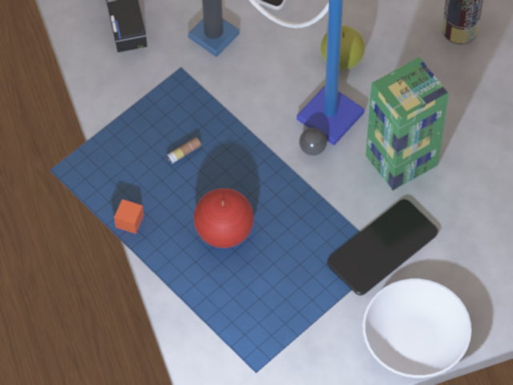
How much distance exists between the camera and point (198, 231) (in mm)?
2581

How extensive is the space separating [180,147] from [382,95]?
0.33 metres

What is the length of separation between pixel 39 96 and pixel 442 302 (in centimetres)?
148.3

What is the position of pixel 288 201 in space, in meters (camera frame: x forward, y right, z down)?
(2.648, 0.044, 0.013)

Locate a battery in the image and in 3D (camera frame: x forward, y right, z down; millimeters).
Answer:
(183, 150), at (2673, -103, -59)

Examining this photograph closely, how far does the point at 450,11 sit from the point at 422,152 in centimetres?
23.2

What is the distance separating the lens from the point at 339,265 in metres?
2.59

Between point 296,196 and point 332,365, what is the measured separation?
0.26 meters

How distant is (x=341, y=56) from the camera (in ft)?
8.88

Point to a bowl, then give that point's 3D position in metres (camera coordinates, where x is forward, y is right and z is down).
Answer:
(417,328), at (2.550, 0.217, 0.183)

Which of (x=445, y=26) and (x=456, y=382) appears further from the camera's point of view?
(x=456, y=382)

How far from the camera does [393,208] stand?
8.633 ft

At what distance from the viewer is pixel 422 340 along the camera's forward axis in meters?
2.54

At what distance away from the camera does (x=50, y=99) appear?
12.512ft

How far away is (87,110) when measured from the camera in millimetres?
2723

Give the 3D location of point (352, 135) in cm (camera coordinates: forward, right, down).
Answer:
(269.9, 13.7, -8.2)

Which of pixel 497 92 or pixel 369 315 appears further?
pixel 497 92

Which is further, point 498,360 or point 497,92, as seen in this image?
point 497,92

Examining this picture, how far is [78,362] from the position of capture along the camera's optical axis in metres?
3.54
